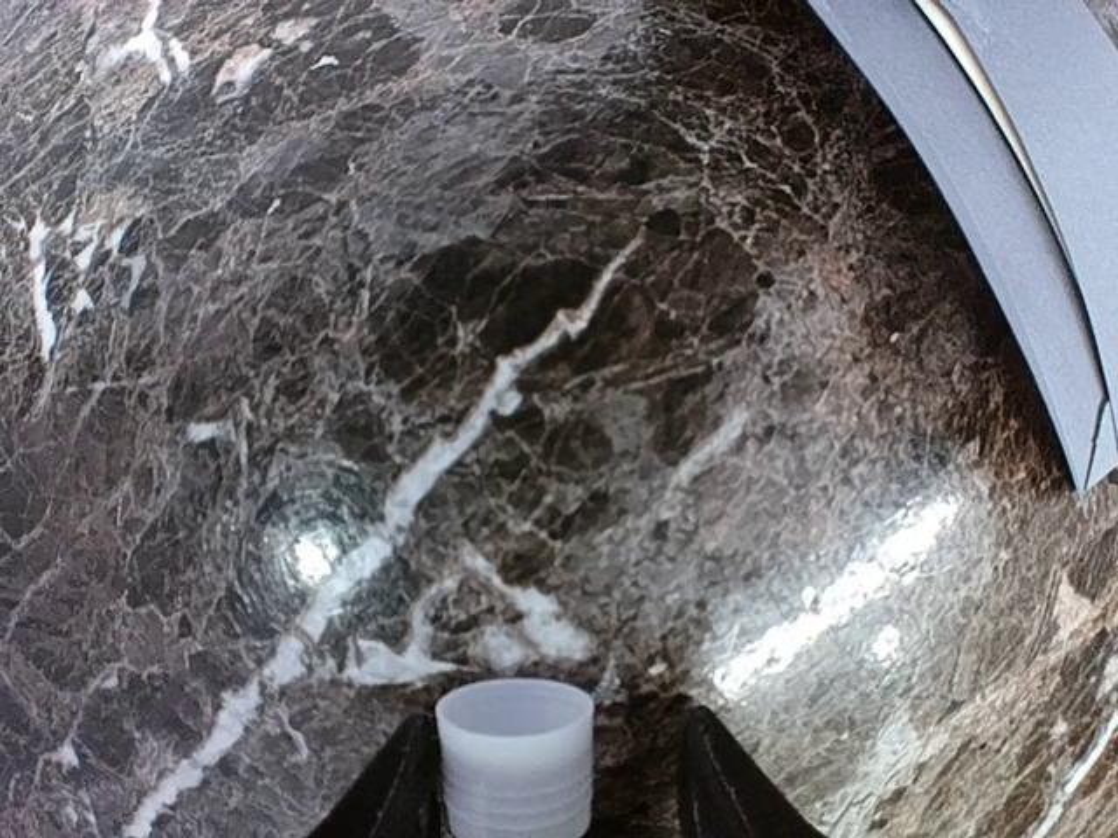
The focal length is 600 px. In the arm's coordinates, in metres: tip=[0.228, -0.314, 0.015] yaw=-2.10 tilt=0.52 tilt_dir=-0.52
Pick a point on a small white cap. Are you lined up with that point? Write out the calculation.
Small white cap: at (514, 734)
Spot straight below the gripper: (558, 738)
Gap right in the image ≈ -0.006 m
Gap up in the image ≈ 0.007 m
Image right, in the arm's axes = (cos(yaw), sin(yaw)) = (cos(-2.10), sin(-2.10)) = (-0.505, -0.863)
Image up, in the arm's axes = (-sin(yaw), cos(yaw)) = (0.863, -0.505)
Move = gap right × image right + gap up × image up = -0.006 × (-0.505, -0.863) + 0.007 × (0.863, -0.505) = (0.009, 0.002) m
Target = tip + move = (0.228, -0.314) + (0.009, 0.002) = (0.237, -0.312) m
Length of the move = √(0.009² + 0.002²) = 0.009 m
Lined up (within 0.02 m)? 0.009 < 0.02, so yes
